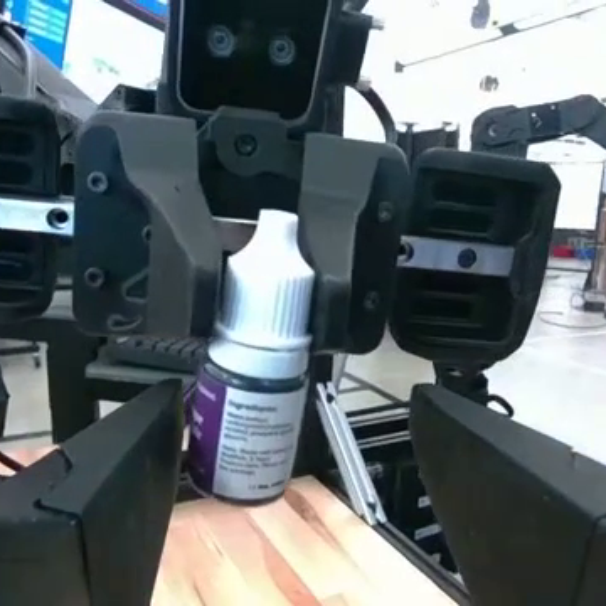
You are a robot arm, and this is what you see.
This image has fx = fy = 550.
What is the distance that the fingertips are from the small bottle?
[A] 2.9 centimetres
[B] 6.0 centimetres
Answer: A
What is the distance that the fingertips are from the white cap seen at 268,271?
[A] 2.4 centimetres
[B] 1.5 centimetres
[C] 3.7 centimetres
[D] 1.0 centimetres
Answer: C
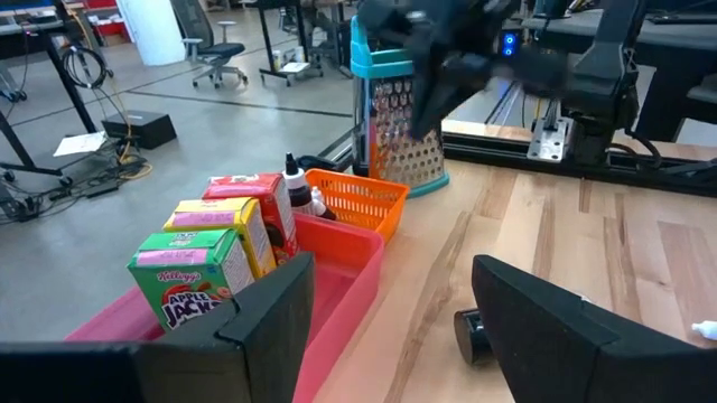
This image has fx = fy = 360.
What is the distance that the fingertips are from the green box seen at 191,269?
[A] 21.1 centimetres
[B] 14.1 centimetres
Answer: A
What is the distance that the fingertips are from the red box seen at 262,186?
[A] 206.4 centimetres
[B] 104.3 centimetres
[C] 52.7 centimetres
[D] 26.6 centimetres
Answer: D
